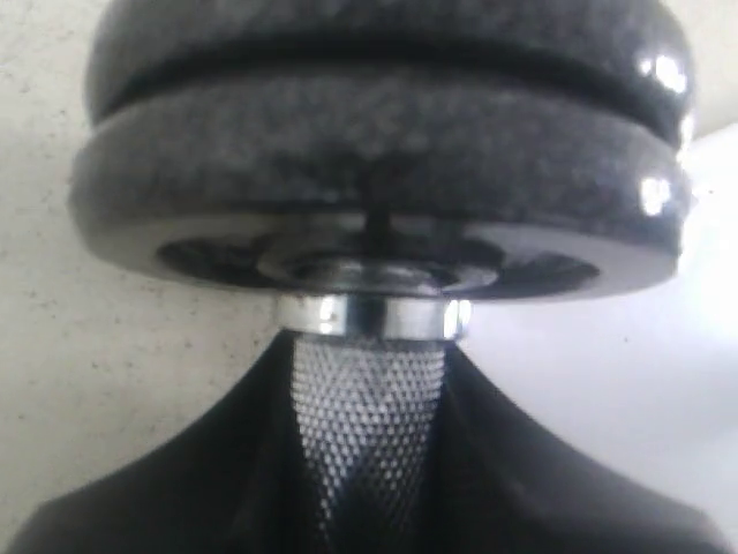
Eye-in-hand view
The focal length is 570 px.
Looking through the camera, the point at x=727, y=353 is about 18.9 centimeters away.
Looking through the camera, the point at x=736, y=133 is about 19.5 centimeters away.
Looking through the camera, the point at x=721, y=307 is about 18.9 centimeters away.
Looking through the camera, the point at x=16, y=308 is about 10.2 centimeters away.
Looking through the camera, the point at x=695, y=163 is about 18.6 centimeters away.
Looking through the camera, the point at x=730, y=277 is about 19.1 centimeters away.
